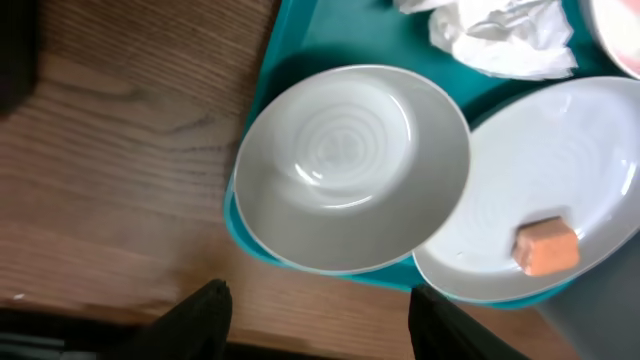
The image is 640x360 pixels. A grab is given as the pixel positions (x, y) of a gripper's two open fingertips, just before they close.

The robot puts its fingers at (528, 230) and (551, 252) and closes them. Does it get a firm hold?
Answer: No

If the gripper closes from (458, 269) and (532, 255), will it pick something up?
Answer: No

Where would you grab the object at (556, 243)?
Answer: [[502, 251], [578, 231]]

